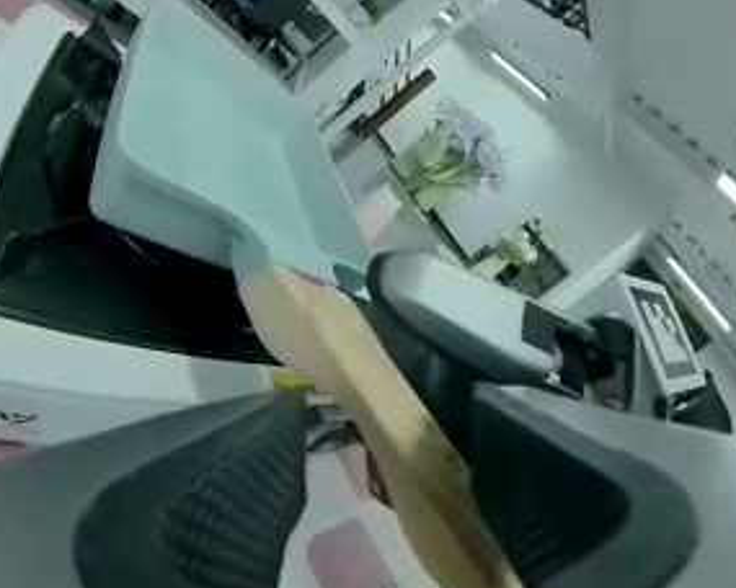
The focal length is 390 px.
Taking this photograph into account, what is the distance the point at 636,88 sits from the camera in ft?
9.43

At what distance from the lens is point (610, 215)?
404.3 centimetres

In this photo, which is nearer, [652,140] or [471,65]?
[652,140]

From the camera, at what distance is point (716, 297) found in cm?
392.2

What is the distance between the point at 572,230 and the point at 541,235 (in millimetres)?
378

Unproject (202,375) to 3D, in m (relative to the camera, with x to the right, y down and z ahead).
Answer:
(-0.075, 0.039, 0.176)

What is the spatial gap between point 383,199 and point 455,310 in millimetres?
392

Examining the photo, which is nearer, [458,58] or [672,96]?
[672,96]

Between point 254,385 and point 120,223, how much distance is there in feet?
0.33

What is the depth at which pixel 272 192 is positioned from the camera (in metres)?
0.26

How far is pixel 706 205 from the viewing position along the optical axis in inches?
124.60

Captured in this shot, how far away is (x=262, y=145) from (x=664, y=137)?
4.06m

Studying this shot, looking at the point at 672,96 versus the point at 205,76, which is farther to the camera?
the point at 672,96

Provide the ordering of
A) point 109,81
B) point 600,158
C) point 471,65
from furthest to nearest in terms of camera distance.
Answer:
point 471,65 → point 600,158 → point 109,81

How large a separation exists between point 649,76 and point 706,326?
12.141 ft

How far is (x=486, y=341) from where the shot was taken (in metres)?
0.13

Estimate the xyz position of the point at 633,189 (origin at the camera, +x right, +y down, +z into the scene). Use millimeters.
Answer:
(3152, -1119, 3902)

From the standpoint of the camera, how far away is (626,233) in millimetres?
3975

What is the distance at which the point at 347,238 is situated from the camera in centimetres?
24.8

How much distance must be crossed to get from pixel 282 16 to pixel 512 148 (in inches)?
147.80

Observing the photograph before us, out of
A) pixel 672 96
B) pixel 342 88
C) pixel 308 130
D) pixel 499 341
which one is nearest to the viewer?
pixel 499 341

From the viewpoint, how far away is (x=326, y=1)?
3.321 ft

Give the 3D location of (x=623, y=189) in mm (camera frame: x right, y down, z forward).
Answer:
(3039, -1131, 3956)
